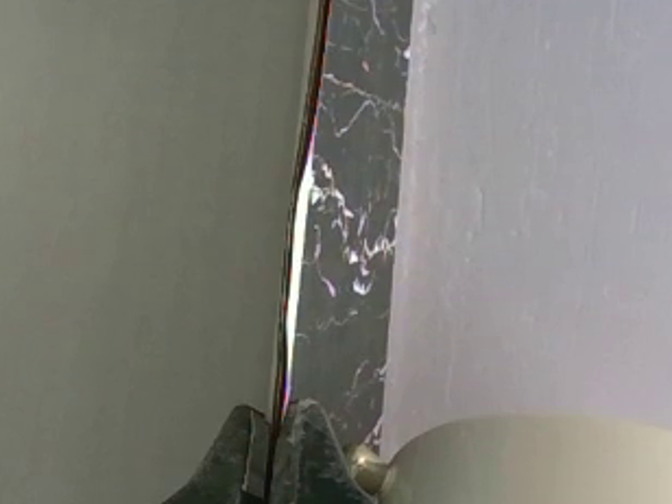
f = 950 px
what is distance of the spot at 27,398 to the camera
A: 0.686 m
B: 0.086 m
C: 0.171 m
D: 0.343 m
C
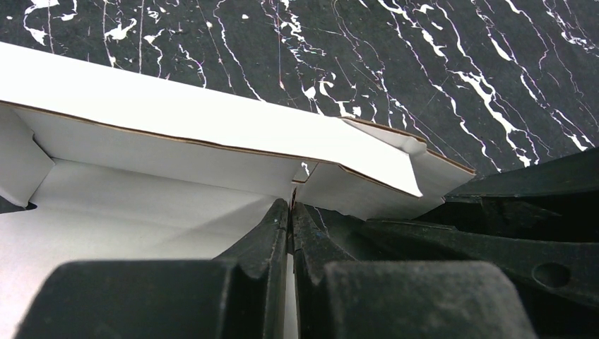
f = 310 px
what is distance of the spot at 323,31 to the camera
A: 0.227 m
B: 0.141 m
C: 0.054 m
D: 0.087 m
A
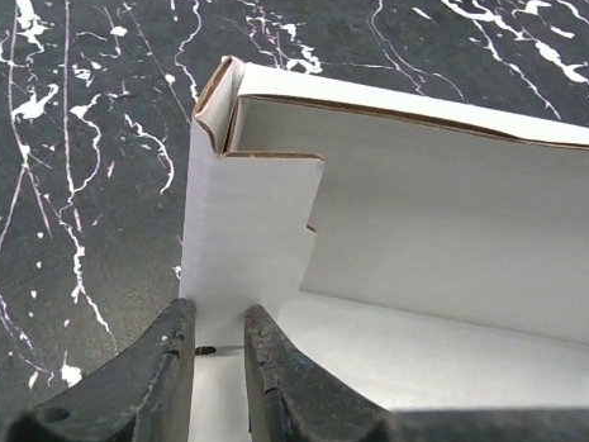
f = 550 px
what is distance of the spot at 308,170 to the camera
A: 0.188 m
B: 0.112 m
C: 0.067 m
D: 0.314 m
B
